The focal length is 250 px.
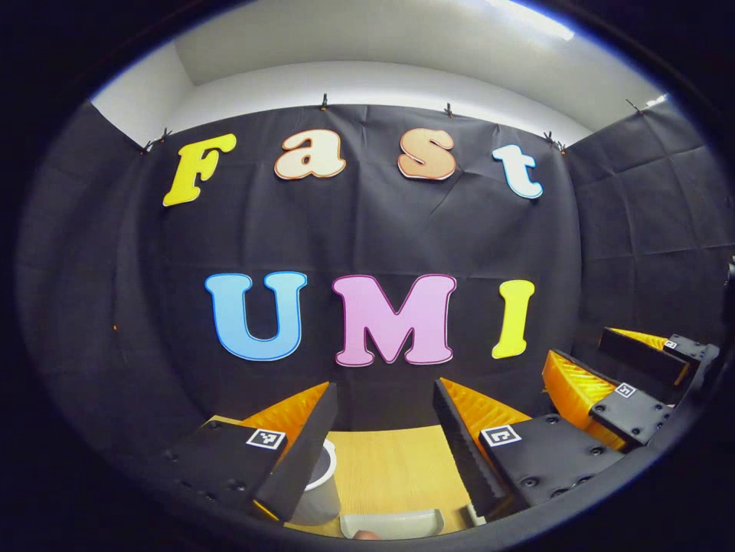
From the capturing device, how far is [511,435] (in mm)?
55

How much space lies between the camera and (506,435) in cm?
5.5

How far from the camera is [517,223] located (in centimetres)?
52.4

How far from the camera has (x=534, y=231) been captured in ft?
1.71

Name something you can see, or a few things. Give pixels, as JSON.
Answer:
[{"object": "white round bin", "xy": [323, 479]}, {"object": "light wooden desktop", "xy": [388, 468]}, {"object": "dustpan", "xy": [392, 524]}]

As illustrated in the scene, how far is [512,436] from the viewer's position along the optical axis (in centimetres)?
5.4
